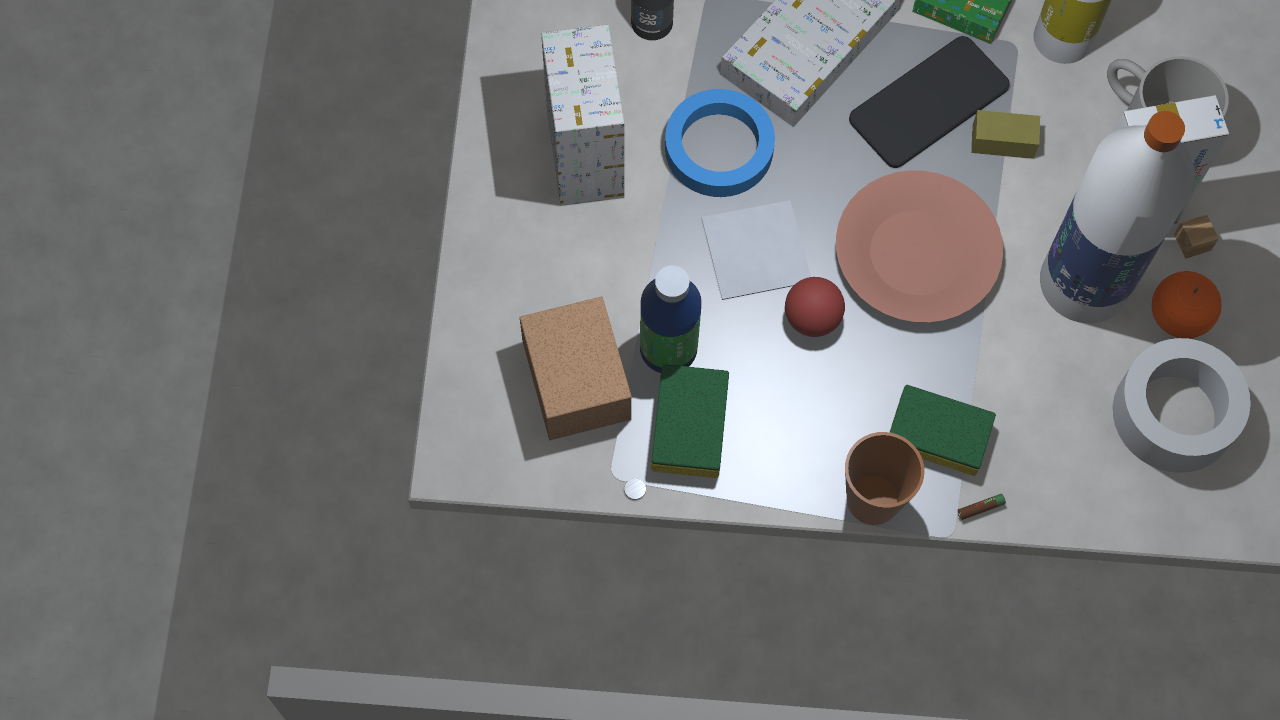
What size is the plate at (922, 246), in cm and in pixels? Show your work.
Physical span ≈ 15.9 cm
Opposite edges: (836, 246), (1002, 246)
Span in pixels = 1002 - 836 = 166 px
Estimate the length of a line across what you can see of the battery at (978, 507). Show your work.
Physical span ≈ 4.6 cm
Opposite edges: (958, 515), (1004, 498)
Span in pixels = sqrt((1004 - 958)^2 + (515 - 498)^2) = 49 px
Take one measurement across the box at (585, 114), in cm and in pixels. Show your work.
Physical span ≈ 6.7 cm
Opposite edges: (548, 119), (621, 110)
Span in pixels = sqrt((621 - 548)^2 + (119 - 110)^2) = 74 px
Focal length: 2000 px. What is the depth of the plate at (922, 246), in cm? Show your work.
Depth = focal length * physical span / span in pixels = 2000 * 15.9 / 166 = 191.6 cm
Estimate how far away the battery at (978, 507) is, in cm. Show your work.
Depth = focal length * physical span / span in pixels = 2000 * 4.6 / 49 = 187.8 cm
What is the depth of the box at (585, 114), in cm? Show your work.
Depth = focal length * physical span / span in pixels = 2000 * 6.7 / 74 = 181.1 cm
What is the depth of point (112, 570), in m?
2.67
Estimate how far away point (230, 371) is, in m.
2.78
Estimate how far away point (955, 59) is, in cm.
200.5
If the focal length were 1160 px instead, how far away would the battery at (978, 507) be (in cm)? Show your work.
Depth = focal length * physical span / span in pixels = 1160 * 4.6 / 49 = 108.9 cm
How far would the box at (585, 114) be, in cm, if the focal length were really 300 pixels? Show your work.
Depth = focal length * physical span / span in pixels = 300 * 6.7 / 74 = 27.2 cm
